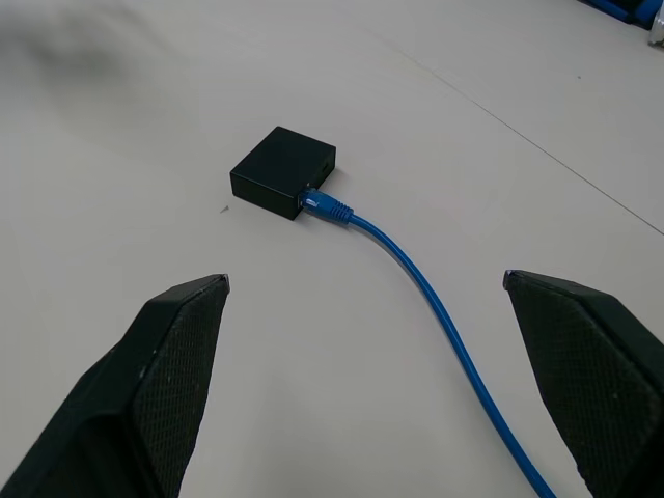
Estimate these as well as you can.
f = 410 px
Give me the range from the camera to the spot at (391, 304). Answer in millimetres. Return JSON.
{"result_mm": 197}

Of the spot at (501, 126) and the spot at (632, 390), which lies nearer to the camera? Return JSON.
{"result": "spot at (632, 390)"}

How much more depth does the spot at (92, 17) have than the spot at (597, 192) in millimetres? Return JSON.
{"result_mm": 106}

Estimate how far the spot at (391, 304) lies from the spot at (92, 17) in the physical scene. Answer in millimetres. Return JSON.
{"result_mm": 382}

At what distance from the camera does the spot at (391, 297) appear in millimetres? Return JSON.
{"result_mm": 200}

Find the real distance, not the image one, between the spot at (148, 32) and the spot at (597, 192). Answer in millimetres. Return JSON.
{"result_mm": 377}

